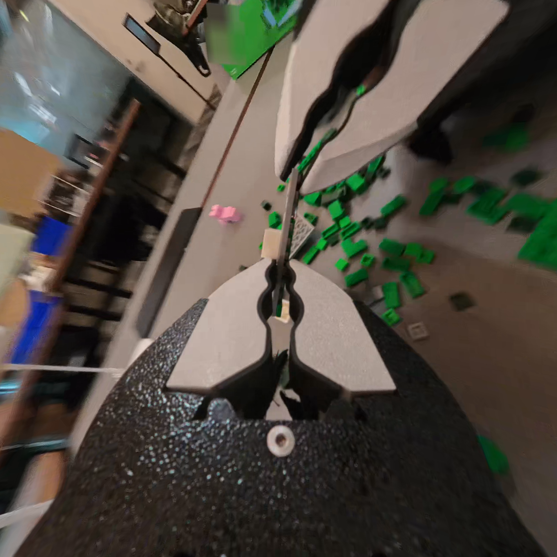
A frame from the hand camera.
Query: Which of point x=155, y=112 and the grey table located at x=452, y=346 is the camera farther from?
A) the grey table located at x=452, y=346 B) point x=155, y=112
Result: B
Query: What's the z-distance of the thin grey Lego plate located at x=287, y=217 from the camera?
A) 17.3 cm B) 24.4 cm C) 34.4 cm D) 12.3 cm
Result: D
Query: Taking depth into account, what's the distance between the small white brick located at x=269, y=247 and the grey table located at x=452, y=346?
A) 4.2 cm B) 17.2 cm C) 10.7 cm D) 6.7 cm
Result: C
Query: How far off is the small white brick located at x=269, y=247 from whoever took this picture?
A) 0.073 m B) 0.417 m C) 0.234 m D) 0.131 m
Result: D
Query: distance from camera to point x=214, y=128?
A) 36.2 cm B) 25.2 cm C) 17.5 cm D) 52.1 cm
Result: D
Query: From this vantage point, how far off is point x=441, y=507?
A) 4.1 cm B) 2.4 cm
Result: A
